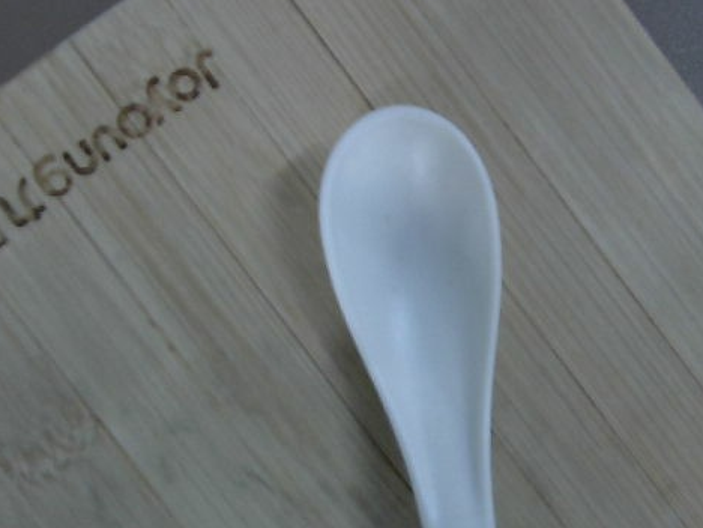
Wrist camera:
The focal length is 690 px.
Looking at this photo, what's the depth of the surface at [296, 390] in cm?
15.6 cm
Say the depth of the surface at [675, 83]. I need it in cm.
15.8 cm
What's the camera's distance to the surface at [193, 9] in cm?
15.4 cm
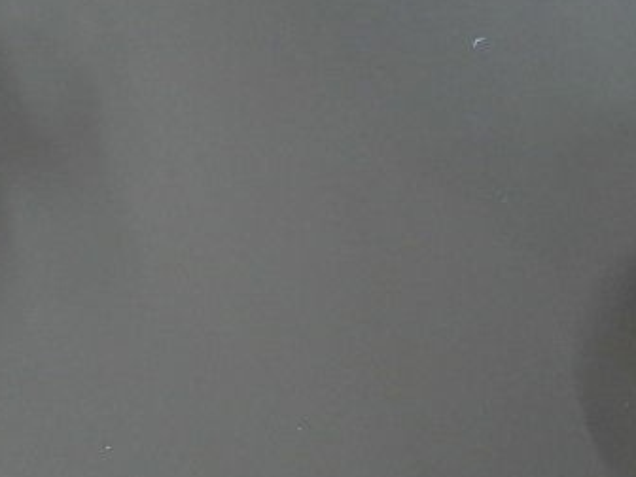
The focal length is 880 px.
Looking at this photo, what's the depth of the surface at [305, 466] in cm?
41.3 cm
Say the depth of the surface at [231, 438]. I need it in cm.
41.4 cm
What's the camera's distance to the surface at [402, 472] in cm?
41.3 cm
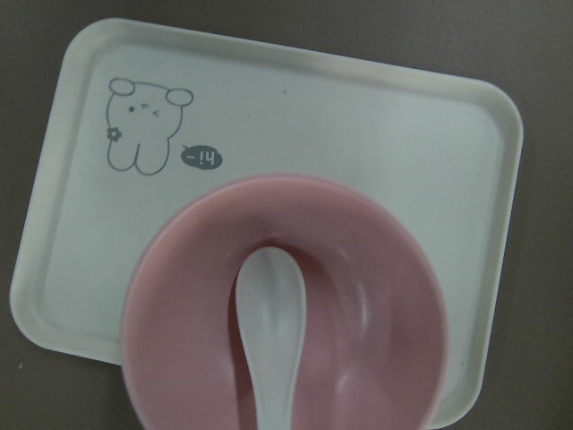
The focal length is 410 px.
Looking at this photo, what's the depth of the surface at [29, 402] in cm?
27.5 cm
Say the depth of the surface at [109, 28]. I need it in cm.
28.3 cm
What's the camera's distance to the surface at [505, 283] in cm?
26.9 cm
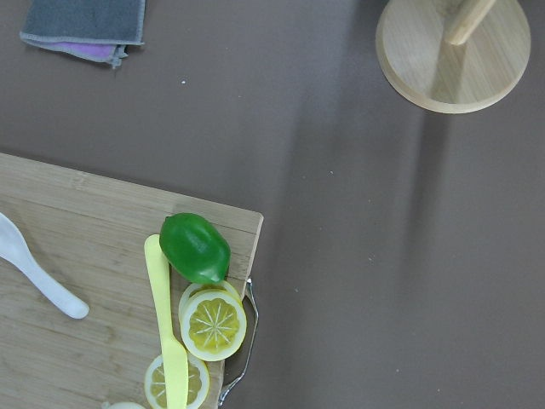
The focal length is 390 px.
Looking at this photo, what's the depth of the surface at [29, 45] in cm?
43.4 cm
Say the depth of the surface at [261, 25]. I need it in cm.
41.8 cm
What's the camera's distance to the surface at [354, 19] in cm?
41.2 cm
